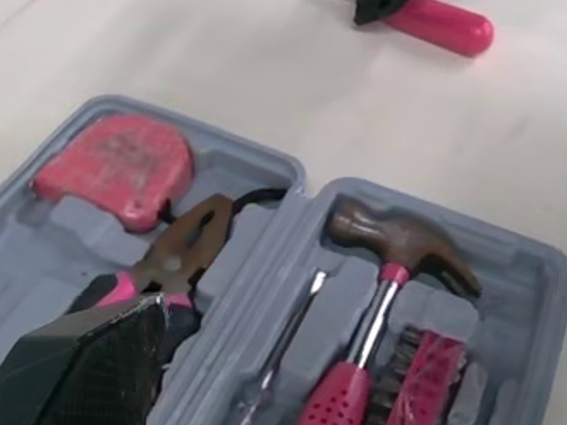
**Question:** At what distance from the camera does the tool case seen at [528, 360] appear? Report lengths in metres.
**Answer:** The camera is 0.26 metres from the tool case seen at [528, 360].

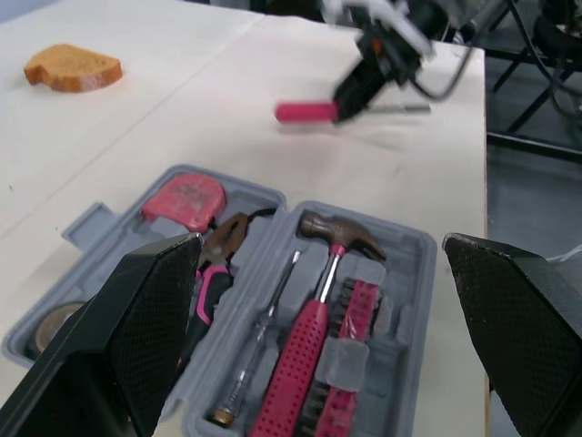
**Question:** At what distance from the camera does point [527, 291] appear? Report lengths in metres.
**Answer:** The camera is 0.07 metres from point [527, 291].

